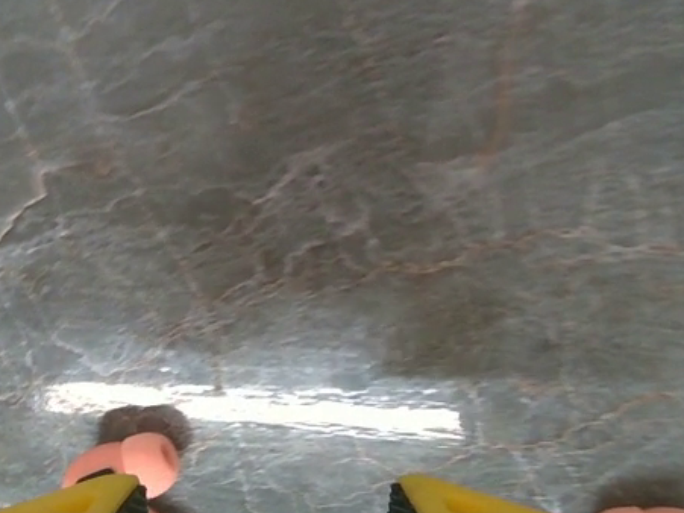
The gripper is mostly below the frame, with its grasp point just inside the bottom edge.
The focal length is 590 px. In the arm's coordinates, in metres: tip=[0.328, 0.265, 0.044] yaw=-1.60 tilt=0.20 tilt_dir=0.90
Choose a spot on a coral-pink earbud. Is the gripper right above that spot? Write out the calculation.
Coral-pink earbud: at (146, 457)
Going straight down, the gripper lands at: (288, 413)
Error right in the picture ~ -0.026 m
Error up in the picture ~ -0.007 m
Picture right, in the arm's axes = (cos(yaw), sin(yaw)) = (cos(-1.60), sin(-1.60)) = (-0.029, -1.000)
Picture up, in the arm's axes = (-sin(yaw), cos(yaw)) = (1.000, -0.029)
Move = error right * picture right + error up * picture up = -0.026 * (-0.029, -1.000) + (-0.007) * (1.000, -0.029) = (-0.006, 0.026) m
Goal = tip + move = (0.328, 0.265) + (-0.006, 0.026) = (0.322, 0.291) m
Distance to move = sqrt((-0.006)**2 + 0.026**2) = 0.027 m
Lined up (within 0.02 m)? 0.027 >= 0.02, so no
